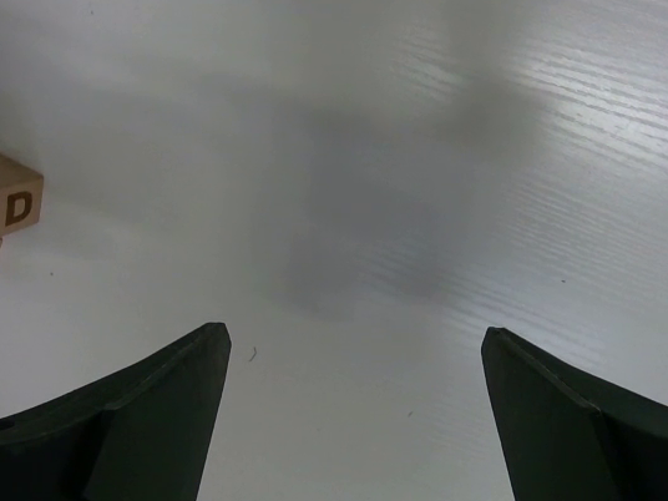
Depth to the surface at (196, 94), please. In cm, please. That's 22.5 centimetres.
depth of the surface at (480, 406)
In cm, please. 24.4 centimetres, roughly.
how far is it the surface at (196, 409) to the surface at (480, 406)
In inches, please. Roughly 6.6 inches.
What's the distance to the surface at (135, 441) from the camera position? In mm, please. That's 89 millimetres.
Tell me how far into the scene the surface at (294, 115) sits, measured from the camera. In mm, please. It's about 216 millimetres away.
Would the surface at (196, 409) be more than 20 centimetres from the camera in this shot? Nope.
